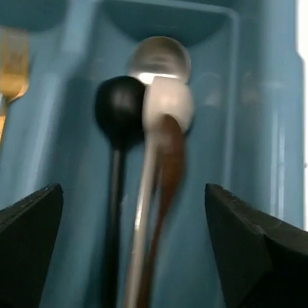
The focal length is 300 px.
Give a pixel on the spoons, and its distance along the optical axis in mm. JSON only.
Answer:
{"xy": [149, 114], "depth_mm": 207}

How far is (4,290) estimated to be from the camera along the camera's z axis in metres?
0.088

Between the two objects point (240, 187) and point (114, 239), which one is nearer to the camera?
point (240, 187)

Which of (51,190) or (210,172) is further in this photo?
(210,172)

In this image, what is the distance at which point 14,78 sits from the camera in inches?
9.36

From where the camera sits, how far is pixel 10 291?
0.301ft

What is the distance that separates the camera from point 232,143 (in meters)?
0.188

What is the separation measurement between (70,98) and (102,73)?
51 millimetres

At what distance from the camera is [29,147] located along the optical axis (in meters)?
0.164

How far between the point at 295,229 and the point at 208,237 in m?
0.116

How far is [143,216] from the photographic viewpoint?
0.700 ft

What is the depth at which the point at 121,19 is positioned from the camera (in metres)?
0.227

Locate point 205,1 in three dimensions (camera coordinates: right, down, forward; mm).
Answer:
(36, -106, 210)

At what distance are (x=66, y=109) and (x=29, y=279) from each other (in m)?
0.102

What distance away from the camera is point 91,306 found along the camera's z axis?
201mm

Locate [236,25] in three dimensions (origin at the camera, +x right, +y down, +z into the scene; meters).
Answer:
(0.057, -0.089, 0.212)

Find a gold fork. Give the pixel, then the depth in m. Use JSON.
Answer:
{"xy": [10, 76], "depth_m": 0.237}

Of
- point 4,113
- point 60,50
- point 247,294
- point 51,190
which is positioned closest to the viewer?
point 247,294

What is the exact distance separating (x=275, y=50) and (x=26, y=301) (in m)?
0.170
